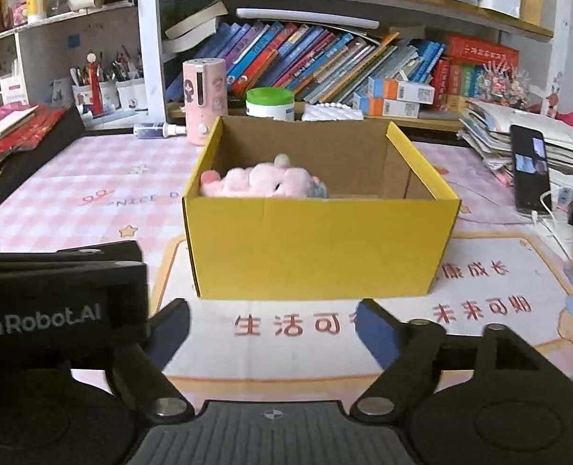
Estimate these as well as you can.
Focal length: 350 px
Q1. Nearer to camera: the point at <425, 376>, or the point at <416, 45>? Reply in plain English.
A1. Should be the point at <425, 376>.

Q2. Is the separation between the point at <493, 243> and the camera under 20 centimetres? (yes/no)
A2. no

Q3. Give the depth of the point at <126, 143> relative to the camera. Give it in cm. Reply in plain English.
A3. Close to 67.2 centimetres.

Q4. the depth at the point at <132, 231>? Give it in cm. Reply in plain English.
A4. Depth: 42.7 centimetres.

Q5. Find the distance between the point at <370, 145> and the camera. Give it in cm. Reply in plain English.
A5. Looks like 47.3 centimetres.

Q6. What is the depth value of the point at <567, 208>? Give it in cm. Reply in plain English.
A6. Close to 48.5 centimetres.

